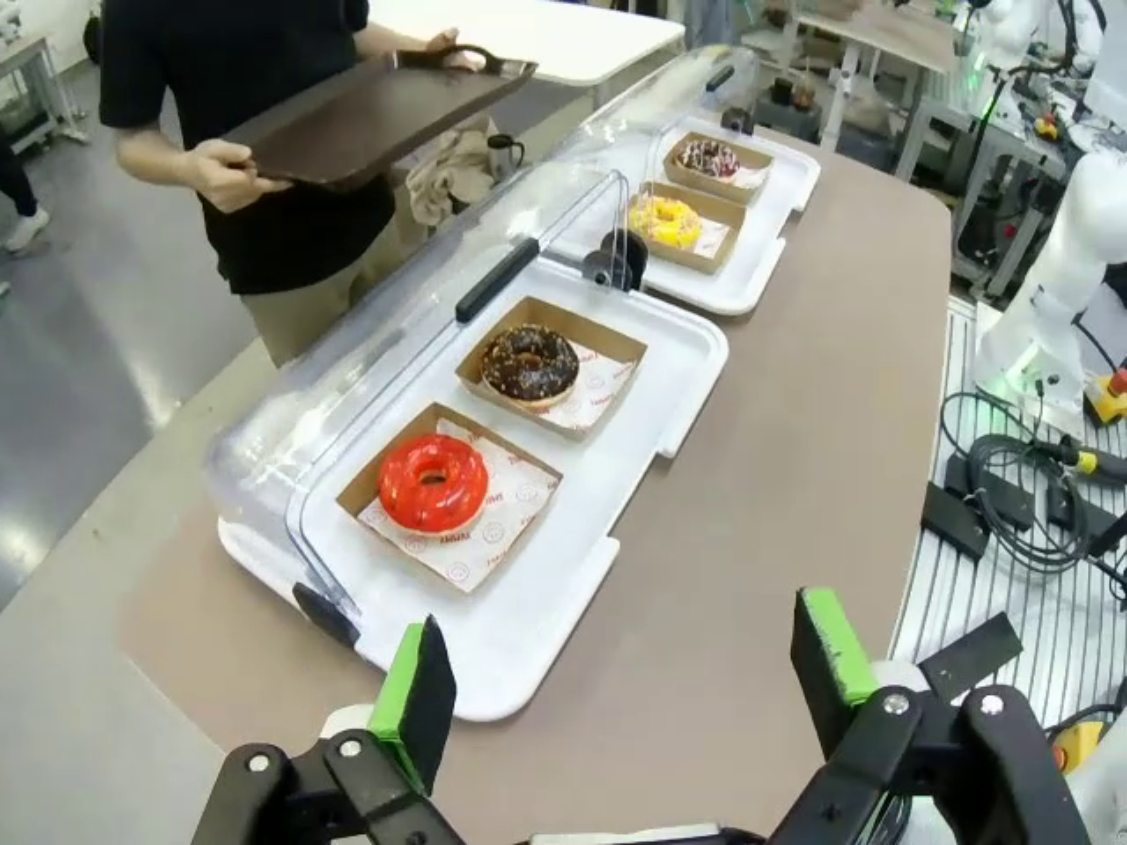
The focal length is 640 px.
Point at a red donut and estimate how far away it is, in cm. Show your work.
Location: (435, 484)
Opposite edges: (375, 484), (488, 484)
Span in pixels = 488 - 375 = 113 px
Physical span ~ 9.2 cm
Distance from the camera = focal length * physical span / span in pixels = 640 * 9.2 / 113 = 52.1 cm
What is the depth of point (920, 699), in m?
0.088
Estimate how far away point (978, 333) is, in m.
0.938
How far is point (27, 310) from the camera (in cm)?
193.1
